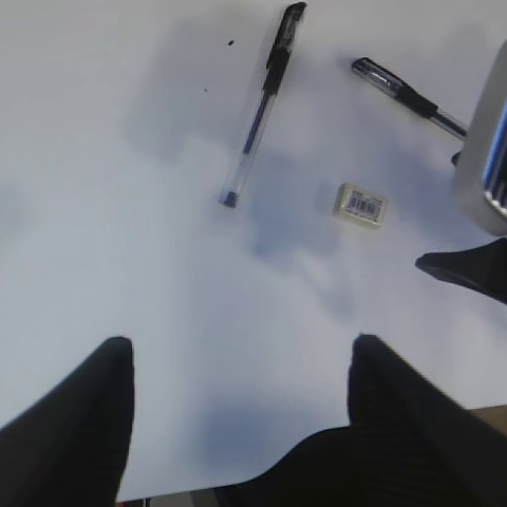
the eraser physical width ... 0.023 m
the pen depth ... 0.349 m
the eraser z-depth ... 0.351 m
